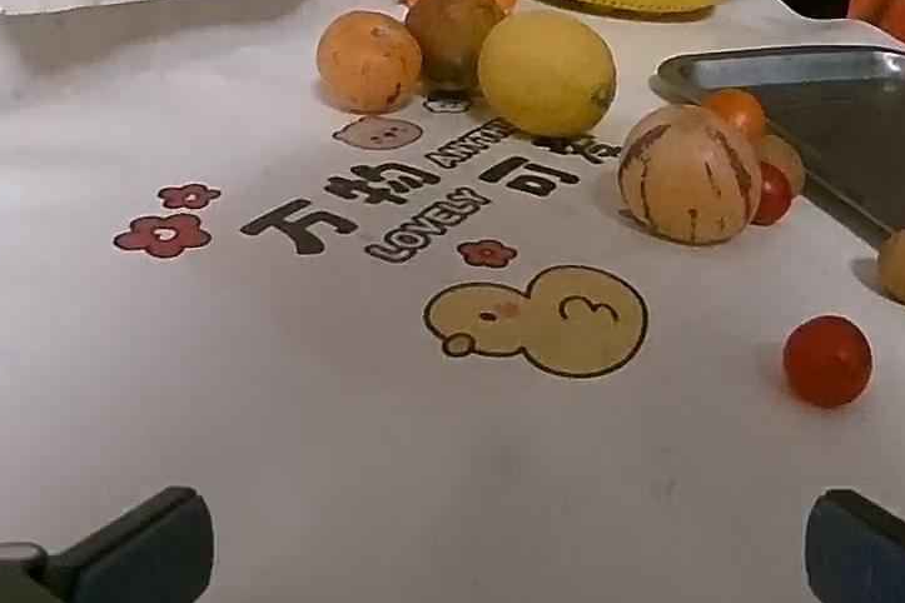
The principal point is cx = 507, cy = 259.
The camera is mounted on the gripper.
Where would the lemon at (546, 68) be in the camera's coordinate system (x right, y down, z forward)? Give x, y, z in cm. Answer: (1.5, -8.6, 37.6)
